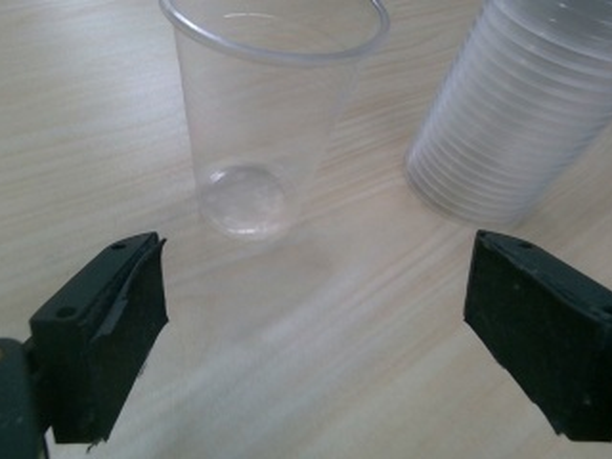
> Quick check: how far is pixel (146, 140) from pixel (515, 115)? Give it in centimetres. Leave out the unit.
16.9
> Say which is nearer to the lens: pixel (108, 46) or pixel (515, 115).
pixel (515, 115)
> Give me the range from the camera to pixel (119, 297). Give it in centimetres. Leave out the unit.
7.3
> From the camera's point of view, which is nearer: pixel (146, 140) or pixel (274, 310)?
pixel (274, 310)
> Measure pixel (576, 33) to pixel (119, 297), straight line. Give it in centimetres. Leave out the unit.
16.6
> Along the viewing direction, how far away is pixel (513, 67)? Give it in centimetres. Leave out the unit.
16.2
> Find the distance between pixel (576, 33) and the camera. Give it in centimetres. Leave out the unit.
14.7
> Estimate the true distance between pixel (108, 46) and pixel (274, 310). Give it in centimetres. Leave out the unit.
20.3
